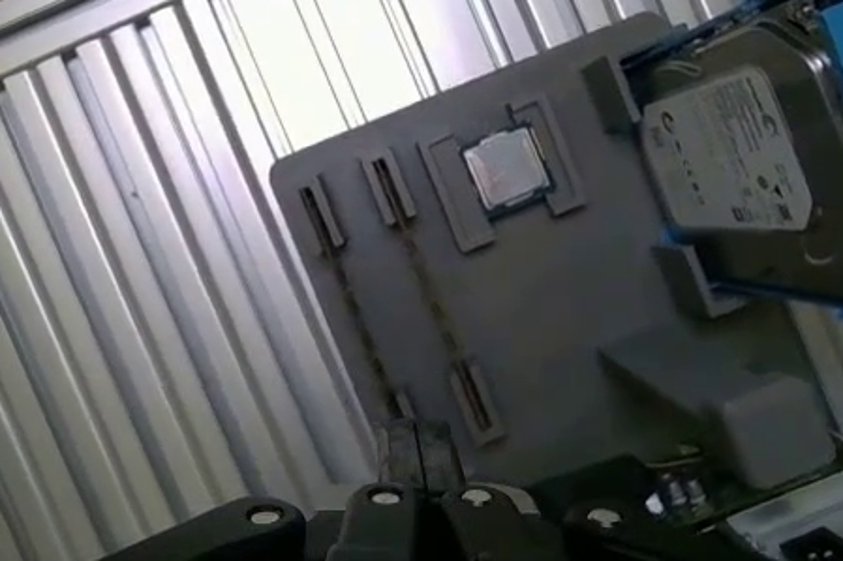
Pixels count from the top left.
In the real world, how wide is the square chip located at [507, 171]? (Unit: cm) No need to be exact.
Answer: about 3 cm
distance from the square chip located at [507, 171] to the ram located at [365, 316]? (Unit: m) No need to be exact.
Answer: about 0.10 m
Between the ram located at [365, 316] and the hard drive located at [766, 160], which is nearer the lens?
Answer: the hard drive
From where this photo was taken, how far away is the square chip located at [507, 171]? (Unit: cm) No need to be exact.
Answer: about 35 cm
